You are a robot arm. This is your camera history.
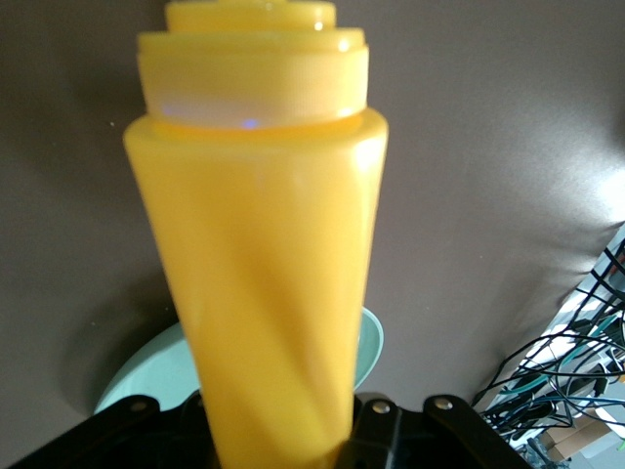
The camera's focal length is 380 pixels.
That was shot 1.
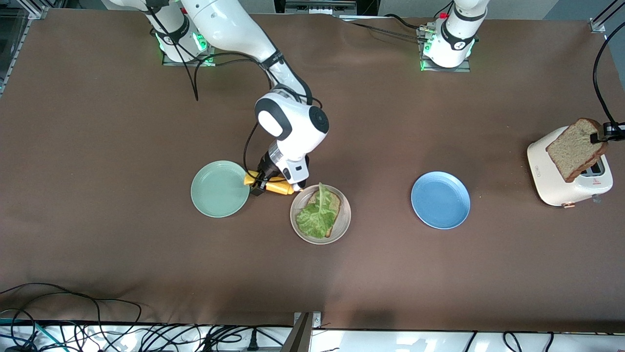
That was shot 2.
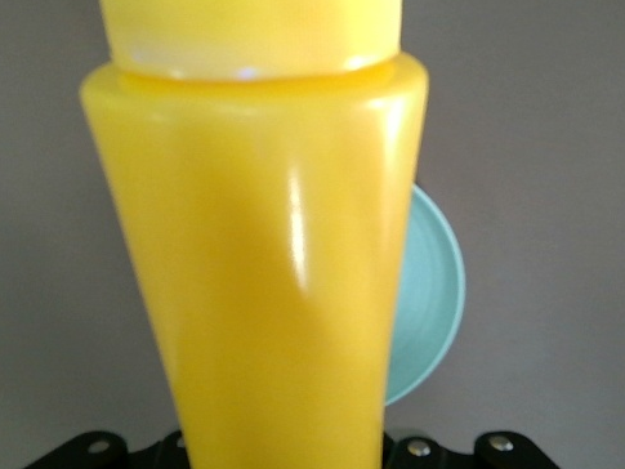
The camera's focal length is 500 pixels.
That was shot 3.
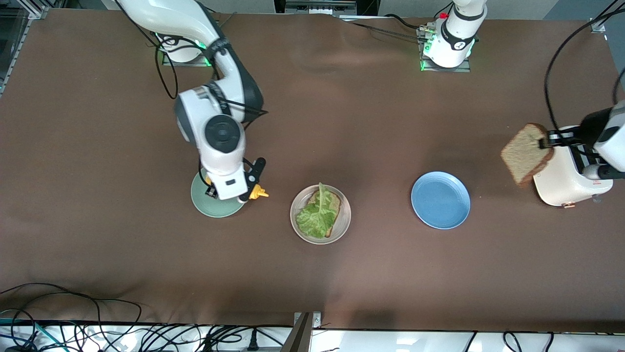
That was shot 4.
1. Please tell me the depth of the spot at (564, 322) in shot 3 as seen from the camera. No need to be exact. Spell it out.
three hundred fifty-four millimetres
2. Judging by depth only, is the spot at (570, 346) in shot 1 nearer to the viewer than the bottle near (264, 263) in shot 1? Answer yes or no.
no
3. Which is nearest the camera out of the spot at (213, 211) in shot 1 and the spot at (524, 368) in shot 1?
the spot at (213, 211) in shot 1
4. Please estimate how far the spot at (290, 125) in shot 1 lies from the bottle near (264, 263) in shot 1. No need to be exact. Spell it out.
twenty-four millimetres
